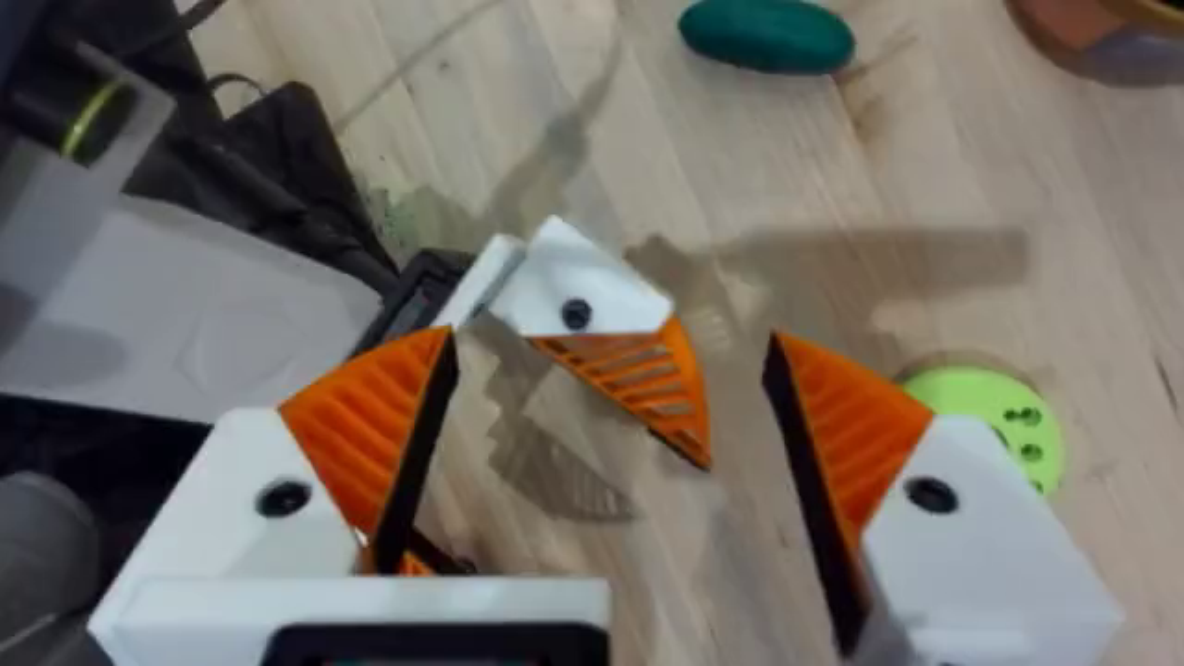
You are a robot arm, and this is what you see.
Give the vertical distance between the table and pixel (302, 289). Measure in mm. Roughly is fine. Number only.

227

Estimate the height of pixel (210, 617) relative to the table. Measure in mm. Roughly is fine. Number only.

344

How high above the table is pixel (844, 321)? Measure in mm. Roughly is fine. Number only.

0

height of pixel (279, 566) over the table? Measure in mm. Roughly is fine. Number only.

335

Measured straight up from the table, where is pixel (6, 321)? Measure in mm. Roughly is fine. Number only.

286

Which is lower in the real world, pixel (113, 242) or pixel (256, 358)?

pixel (256, 358)

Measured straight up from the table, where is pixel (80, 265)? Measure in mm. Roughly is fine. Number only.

277

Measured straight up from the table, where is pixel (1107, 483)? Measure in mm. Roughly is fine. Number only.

0

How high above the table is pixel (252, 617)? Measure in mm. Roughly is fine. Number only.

343

